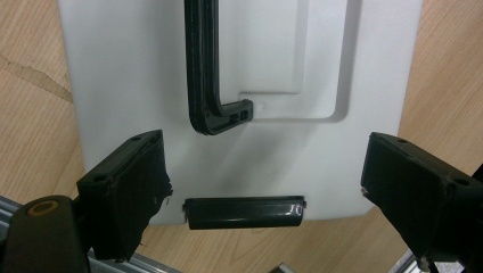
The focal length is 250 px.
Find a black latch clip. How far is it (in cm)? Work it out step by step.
Pixel: (245, 212)
Edges: (185, 214), (303, 211)
Apparent size = sqrt((303 - 185)^2 + (214 - 211)^2) = 118 px
Real size ≈ 6.9 cm
Distance from the camera = focal length * real size / apparent size = 250 * 6.9 / 118 = 14.6 cm
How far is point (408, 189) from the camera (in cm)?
7.4
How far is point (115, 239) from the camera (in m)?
0.068
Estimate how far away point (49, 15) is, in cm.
13.3
